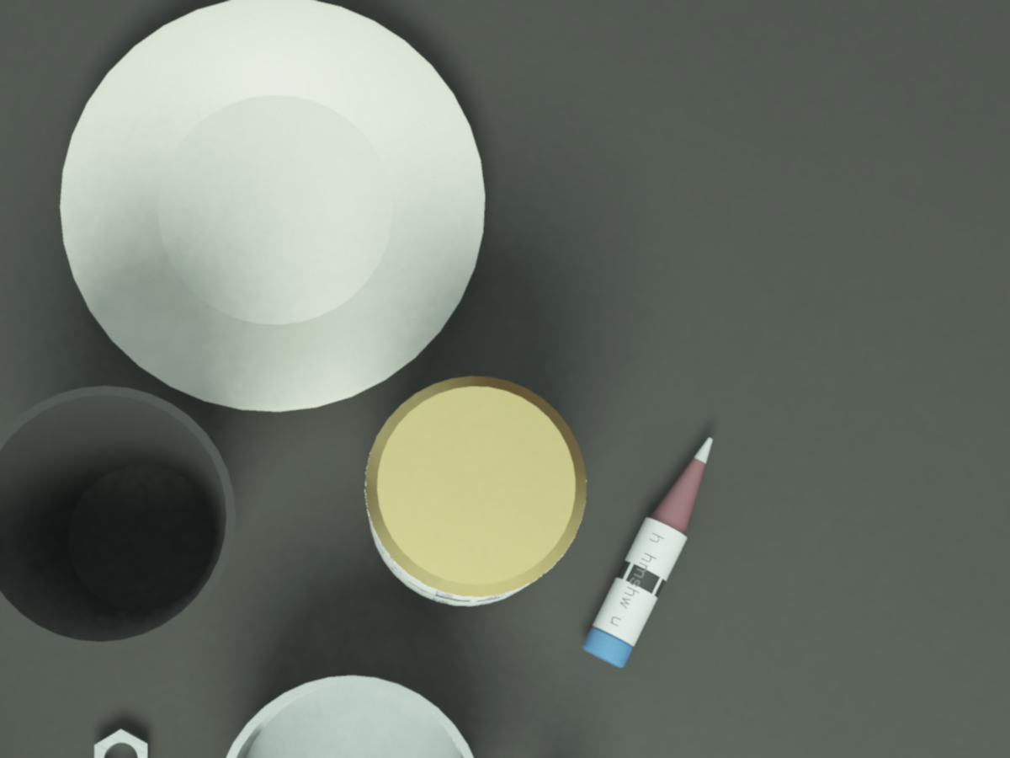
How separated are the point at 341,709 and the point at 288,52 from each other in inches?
9.90

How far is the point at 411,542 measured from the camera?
0.728 metres

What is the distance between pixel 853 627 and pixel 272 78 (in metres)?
0.307

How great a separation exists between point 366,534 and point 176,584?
0.074 m

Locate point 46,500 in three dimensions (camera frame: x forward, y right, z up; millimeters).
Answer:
(792, -165, -44)

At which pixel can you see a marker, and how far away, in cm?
(645, 568), 82.3 cm

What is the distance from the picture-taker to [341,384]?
2.713ft

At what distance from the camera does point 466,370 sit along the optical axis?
0.847 metres

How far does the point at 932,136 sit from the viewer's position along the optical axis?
86.8 centimetres

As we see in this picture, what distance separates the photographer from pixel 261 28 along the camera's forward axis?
84.5 centimetres

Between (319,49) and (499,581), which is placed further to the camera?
(319,49)

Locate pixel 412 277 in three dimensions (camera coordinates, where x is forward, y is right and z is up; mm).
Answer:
(840, -35, 39)

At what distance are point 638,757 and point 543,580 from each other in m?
0.075

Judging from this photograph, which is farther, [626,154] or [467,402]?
[626,154]

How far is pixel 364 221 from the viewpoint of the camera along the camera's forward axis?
849 mm

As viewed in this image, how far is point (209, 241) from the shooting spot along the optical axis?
33.25 inches

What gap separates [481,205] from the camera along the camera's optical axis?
0.837m
